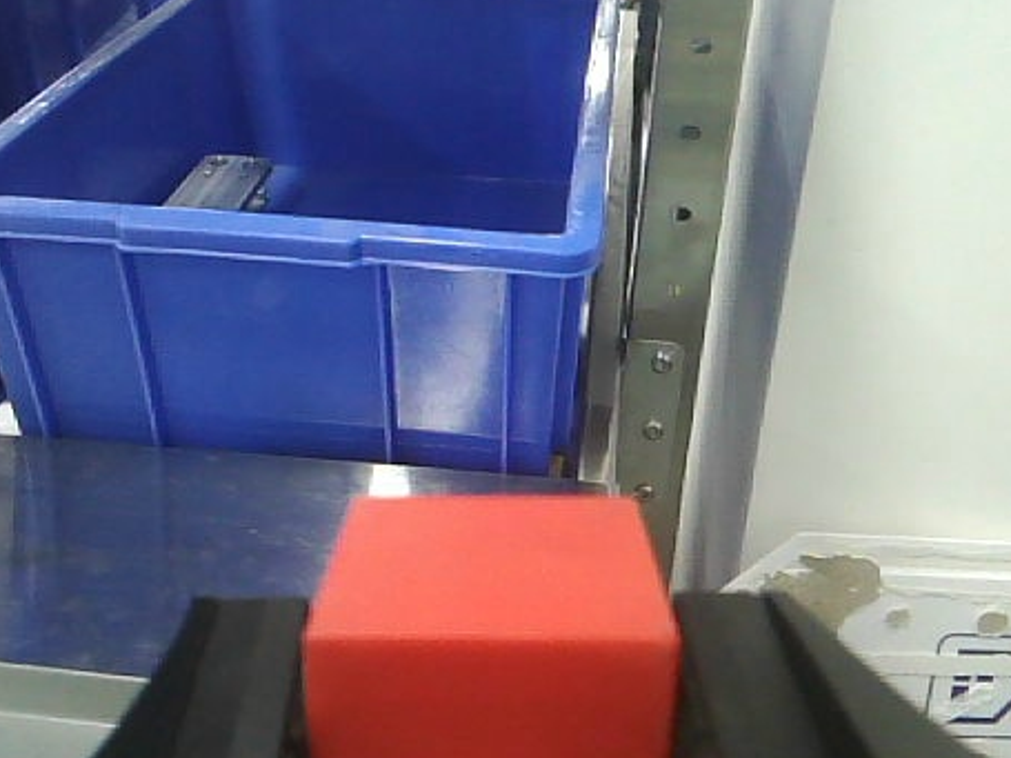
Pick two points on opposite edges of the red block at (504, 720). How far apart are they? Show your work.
Physical size: about 3.1 cm
Edges: (307, 720), (672, 720)
Size in pixels = 672 - 307 = 365 px
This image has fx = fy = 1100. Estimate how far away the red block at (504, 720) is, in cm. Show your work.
Depth = focal length * physical size / size in pixels = 1100 * 3.1 / 365 = 9.3 cm
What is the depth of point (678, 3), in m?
0.61
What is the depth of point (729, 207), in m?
0.94
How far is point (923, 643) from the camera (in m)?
0.85
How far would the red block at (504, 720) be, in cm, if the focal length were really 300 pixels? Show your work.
Depth = focal length * physical size / size in pixels = 300 * 3.1 / 365 = 2.5 cm
